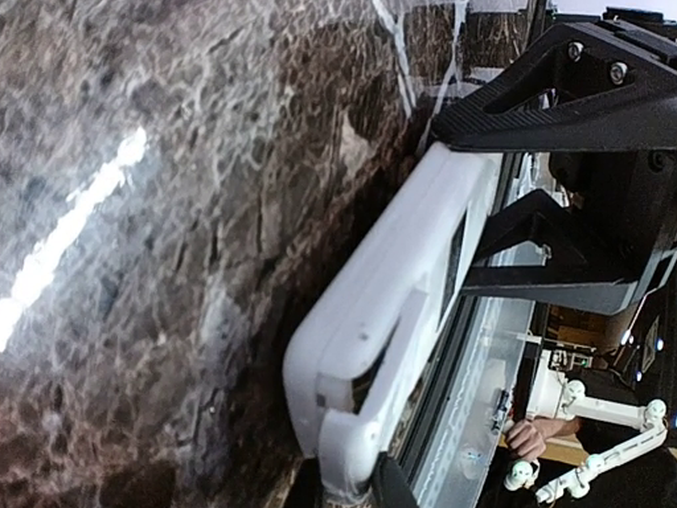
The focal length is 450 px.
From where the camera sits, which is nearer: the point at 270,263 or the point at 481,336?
the point at 270,263

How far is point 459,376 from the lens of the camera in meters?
0.247

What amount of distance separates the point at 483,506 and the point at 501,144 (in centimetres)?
92.9

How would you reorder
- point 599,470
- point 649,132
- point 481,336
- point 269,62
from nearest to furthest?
point 269,62 < point 649,132 < point 481,336 < point 599,470

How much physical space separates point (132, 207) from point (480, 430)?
1.301 feet

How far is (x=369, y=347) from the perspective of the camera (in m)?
0.077

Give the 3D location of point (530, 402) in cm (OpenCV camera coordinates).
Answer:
(40.2, 31.4, 86.1)

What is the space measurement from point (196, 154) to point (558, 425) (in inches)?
40.39

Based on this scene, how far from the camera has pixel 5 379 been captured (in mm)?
41

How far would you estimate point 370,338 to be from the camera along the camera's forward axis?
78mm

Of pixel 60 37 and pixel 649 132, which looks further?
pixel 649 132

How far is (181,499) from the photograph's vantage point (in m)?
0.070

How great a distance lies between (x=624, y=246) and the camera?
0.508 feet

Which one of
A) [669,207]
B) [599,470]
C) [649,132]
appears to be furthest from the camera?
[599,470]

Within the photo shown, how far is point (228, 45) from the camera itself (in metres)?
0.064

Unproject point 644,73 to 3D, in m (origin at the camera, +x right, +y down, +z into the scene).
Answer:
(0.092, -0.053, 0.106)

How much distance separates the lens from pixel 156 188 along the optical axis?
5.8 centimetres

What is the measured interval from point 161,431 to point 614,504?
102.9 cm

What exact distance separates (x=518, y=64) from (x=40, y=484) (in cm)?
16.3

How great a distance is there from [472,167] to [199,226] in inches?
3.05

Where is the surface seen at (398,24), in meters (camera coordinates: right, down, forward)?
(0.017, -0.064, 0.115)

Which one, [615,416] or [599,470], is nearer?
[599,470]

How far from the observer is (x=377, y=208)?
0.120 m
